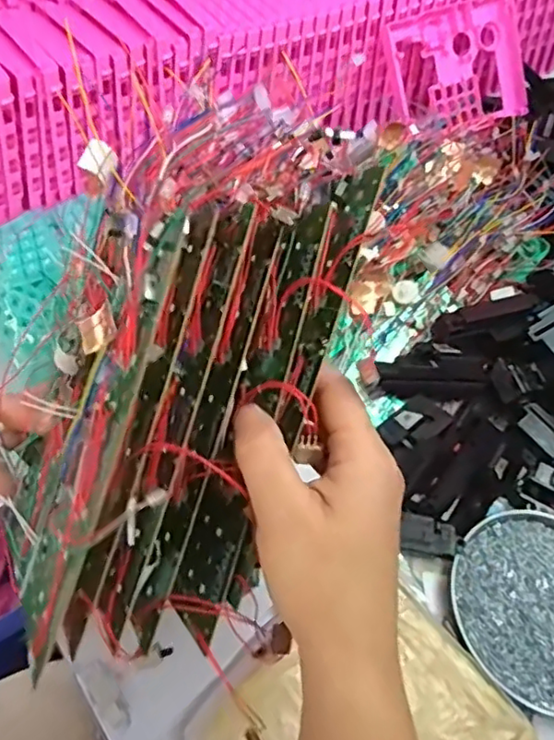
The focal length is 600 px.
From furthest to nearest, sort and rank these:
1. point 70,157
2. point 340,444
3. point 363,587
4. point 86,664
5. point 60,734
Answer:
point 70,157, point 60,734, point 86,664, point 340,444, point 363,587

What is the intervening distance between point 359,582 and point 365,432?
0.206 feet

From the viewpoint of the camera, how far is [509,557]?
18.76 inches

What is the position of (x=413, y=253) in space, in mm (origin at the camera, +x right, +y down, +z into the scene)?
(130, -114, 577)

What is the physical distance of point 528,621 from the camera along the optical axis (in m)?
0.462

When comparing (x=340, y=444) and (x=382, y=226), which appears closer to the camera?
(x=340, y=444)

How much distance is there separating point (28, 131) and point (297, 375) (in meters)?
0.382

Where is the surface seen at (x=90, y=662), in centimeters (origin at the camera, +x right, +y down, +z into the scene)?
(-13.1, 20.1, 43.2)

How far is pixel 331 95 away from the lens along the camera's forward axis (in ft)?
2.099

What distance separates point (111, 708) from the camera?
422mm

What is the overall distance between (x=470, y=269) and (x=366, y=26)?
275 mm

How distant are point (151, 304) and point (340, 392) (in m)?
0.098

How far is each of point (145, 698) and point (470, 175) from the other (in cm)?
52.7

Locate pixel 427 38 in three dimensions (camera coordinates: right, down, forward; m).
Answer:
(0.160, -0.356, 0.624)

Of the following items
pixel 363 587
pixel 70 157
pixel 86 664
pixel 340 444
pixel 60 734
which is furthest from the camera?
pixel 70 157

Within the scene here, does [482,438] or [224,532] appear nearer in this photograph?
[224,532]

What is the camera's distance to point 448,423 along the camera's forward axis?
51.7cm

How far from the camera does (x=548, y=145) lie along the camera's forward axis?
593 millimetres

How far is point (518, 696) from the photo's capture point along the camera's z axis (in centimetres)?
44.4

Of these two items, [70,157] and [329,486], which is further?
[70,157]

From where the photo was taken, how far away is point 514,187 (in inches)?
22.92

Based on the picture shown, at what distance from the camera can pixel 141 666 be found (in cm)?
44.0

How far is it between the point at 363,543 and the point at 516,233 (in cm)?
41.2
